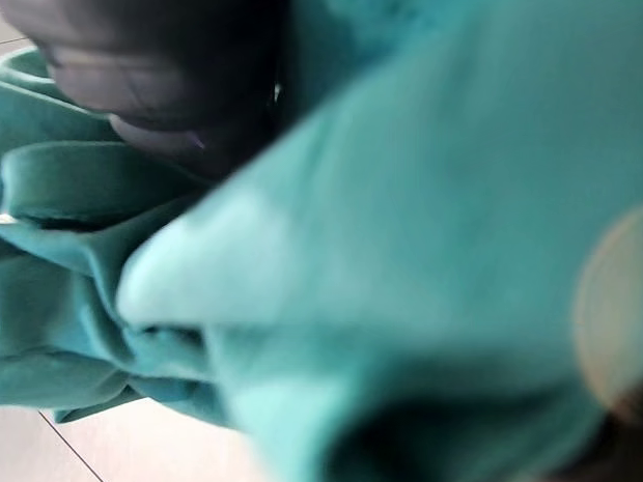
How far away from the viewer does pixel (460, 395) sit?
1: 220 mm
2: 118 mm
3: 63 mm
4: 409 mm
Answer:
3
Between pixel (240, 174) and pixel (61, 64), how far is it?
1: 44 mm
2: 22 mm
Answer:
1
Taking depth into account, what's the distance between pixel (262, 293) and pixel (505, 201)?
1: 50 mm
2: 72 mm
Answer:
1
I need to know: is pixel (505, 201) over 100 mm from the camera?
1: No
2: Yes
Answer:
1
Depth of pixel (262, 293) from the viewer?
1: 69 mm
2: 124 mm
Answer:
1
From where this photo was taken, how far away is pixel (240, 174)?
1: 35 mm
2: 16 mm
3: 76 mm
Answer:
3
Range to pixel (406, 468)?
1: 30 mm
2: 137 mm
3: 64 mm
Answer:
3
